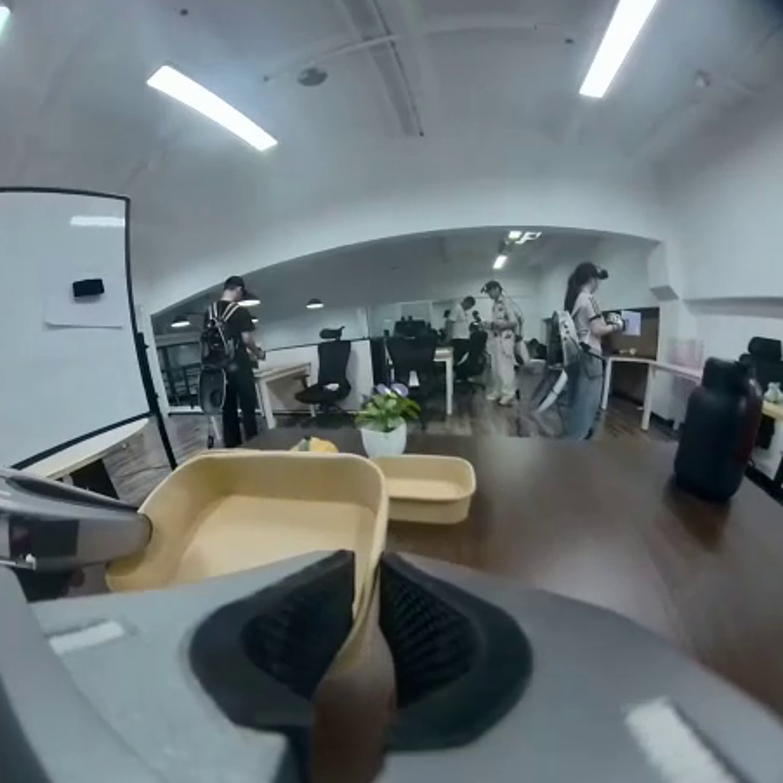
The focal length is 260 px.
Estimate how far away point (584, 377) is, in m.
1.620
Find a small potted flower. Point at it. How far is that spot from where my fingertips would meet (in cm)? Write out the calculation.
Where the fingertips would meet: pixel (354, 549), depth ≈ 10.7 cm
Small potted flower: pixel (384, 412), depth ≈ 46.9 cm
Forward = object depth - fingertip depth = 46.9 - 10.7 = 36.2 cm
Right of the fingertips ≈ 3.3 cm
Down from the fingertips ≈ -7.8 cm
Distance = sqrt(forward^2 + right^2 + down^2) = sqrt(36.2^2 + 3.3^2 + (-7.8)^2) = 37.2 cm
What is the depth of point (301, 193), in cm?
258.1
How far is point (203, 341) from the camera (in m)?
2.050
